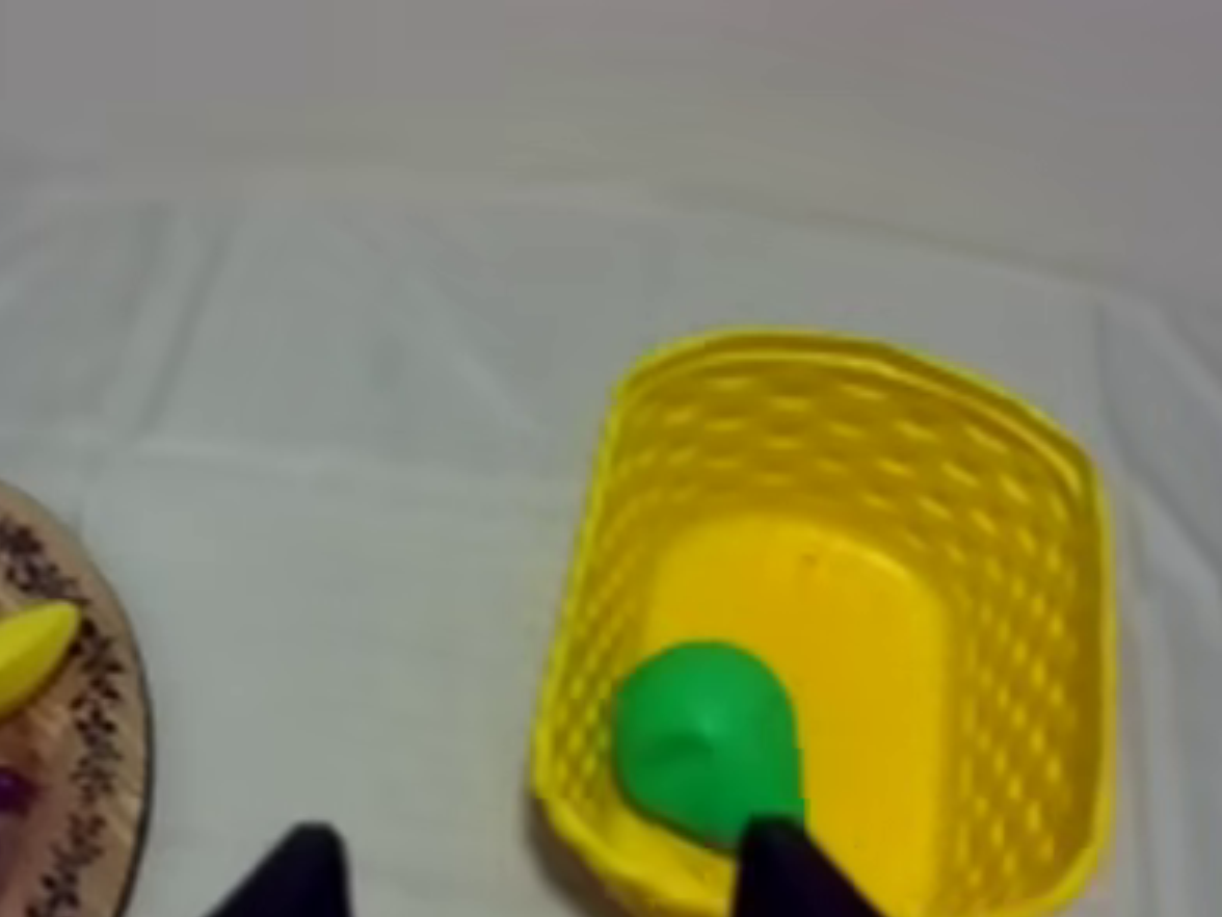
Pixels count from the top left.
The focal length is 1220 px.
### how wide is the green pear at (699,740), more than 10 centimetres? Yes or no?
no

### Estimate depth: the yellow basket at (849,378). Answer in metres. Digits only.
0.426

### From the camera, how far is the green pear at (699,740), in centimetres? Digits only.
38.5

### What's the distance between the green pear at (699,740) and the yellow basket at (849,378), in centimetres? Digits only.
14.3

